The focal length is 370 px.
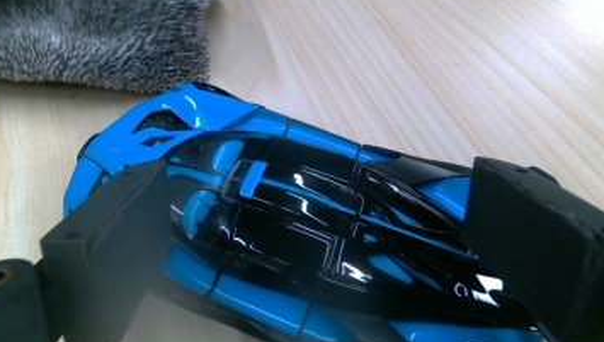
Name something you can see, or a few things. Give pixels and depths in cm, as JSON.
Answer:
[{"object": "car", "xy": [300, 235], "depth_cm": 9.4}]

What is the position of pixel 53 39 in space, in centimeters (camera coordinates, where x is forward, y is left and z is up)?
(14.0, 9.9, 5.2)

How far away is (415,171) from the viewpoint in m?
0.099

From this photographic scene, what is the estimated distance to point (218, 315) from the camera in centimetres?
9.5

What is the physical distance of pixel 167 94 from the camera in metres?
0.115

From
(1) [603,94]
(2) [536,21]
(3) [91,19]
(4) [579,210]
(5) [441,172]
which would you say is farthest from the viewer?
(2) [536,21]

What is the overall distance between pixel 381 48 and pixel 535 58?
0.250ft

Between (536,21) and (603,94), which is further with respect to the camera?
(536,21)

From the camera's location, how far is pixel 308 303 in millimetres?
85

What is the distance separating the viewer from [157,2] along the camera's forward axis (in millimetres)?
143

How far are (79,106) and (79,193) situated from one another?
0.230ft

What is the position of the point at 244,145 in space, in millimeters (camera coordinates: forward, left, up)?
(115, 18, 8)

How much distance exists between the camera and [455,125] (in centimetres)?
15.9

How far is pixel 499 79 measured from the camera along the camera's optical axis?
175 mm

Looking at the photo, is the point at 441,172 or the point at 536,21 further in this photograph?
the point at 536,21

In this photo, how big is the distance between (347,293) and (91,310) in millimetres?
50

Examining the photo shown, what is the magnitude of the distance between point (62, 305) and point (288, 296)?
4.7 cm

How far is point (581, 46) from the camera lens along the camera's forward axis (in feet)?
0.628
